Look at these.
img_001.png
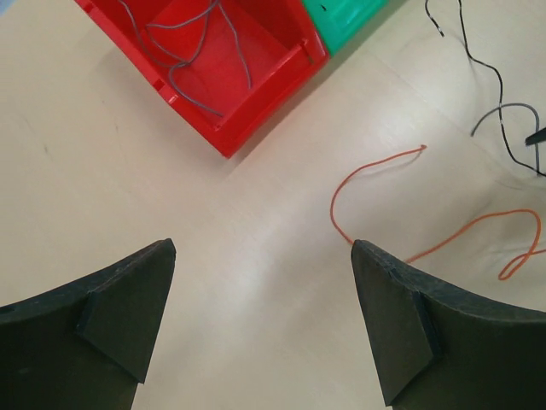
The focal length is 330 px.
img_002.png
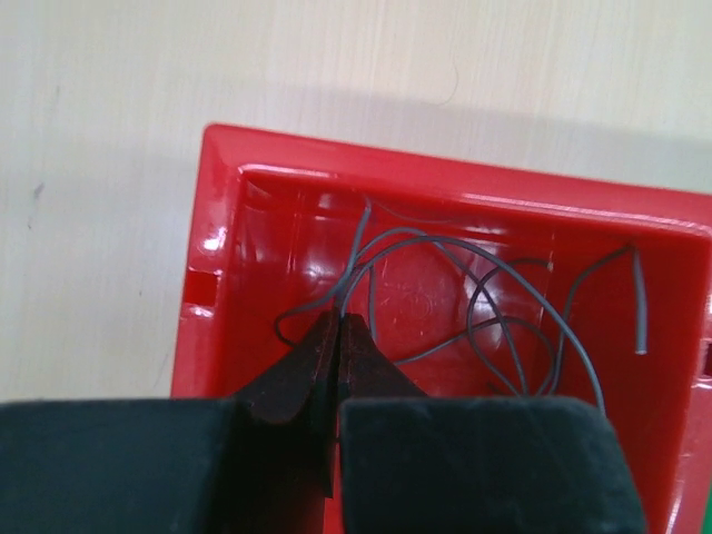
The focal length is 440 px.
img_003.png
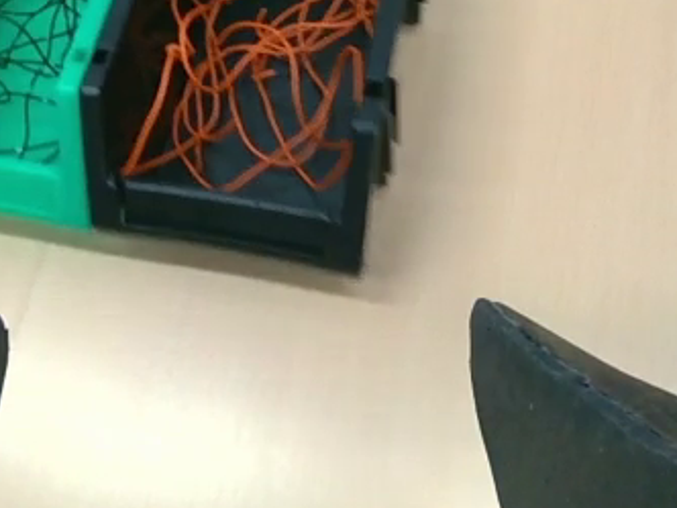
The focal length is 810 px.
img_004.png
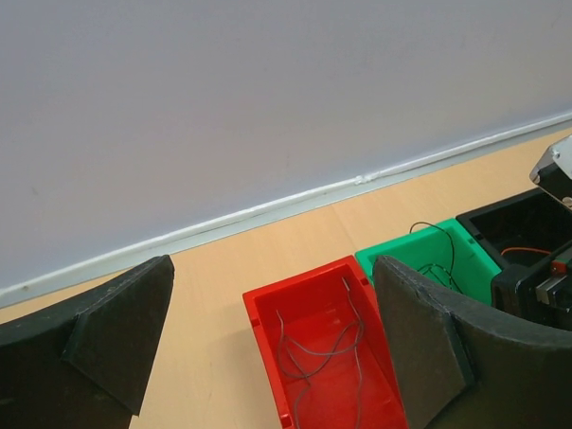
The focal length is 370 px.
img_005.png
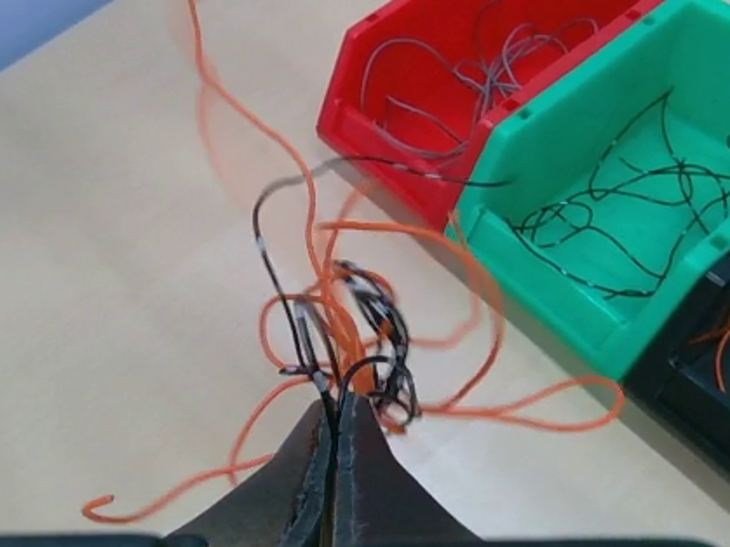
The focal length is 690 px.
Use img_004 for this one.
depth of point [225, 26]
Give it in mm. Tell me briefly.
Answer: About 363 mm from the camera.
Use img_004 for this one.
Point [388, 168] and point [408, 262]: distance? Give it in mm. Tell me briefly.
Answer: ~220 mm
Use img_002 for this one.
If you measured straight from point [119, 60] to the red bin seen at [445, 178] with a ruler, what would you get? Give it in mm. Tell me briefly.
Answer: About 141 mm, straight-line.
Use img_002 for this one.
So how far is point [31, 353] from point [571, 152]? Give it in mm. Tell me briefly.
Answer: Best guess: 224 mm.
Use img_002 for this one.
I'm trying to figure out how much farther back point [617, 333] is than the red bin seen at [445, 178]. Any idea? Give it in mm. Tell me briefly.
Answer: 32 mm farther.
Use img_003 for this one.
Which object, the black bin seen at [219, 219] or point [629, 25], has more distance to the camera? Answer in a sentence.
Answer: I'd go with point [629, 25].
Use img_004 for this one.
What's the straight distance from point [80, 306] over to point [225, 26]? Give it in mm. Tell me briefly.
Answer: Somewhere around 341 mm.
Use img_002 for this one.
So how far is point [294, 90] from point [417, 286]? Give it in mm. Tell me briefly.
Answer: About 88 mm.
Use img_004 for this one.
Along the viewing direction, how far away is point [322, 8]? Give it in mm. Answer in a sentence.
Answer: The depth is 382 mm.
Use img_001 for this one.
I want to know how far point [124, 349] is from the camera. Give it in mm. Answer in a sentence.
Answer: It's 102 mm away.
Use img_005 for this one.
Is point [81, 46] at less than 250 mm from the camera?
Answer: No.
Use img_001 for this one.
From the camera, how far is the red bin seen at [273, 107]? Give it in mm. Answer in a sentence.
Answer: The red bin seen at [273, 107] sits about 273 mm away.
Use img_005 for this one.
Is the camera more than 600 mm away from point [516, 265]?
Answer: No.
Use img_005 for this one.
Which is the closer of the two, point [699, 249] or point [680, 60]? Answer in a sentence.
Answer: It's point [699, 249].
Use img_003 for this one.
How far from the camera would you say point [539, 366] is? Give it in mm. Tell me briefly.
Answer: Close to 116 mm.
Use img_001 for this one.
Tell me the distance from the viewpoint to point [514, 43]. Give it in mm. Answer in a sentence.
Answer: I'd estimate 278 mm.
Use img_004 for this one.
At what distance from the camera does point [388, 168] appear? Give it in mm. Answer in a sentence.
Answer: Point [388, 168] sits about 585 mm away.
